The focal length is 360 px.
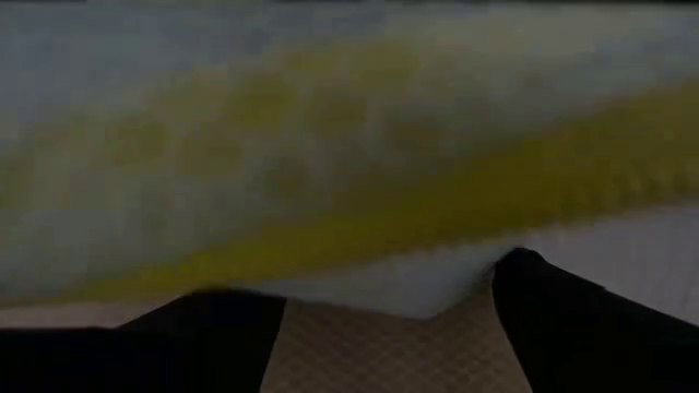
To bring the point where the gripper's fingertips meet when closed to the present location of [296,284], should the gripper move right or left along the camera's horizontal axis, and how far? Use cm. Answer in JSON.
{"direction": "left", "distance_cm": 2.7}

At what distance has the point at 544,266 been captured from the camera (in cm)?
8.6

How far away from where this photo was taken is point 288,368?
3.99 inches

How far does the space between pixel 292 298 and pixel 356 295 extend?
19 millimetres

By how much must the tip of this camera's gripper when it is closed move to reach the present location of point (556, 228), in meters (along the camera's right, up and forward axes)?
(0.058, 0.008, 0.007)

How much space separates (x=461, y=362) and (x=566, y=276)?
0.135 feet

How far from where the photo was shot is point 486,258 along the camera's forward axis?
0.111 m

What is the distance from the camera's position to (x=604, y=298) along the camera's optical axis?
6.9 centimetres

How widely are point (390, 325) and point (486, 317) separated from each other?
0.029m

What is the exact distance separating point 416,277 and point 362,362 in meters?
0.029

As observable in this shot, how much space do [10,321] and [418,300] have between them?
12.3 centimetres

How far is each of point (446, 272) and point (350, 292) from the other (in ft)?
0.099

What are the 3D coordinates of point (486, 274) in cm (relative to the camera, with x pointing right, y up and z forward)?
(4.1, -2.3, 10.7)

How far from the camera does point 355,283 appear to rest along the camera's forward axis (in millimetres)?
107

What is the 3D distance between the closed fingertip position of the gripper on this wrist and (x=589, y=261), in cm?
6.7

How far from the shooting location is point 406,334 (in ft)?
0.345

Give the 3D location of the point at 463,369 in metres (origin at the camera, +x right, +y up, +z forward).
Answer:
(0.033, -0.050, 0.102)

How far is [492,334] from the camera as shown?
0.345 feet

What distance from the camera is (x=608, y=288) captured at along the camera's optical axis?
111 mm

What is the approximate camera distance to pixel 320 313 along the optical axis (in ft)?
0.349

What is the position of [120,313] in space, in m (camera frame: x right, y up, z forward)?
(-0.071, -0.035, 0.107)
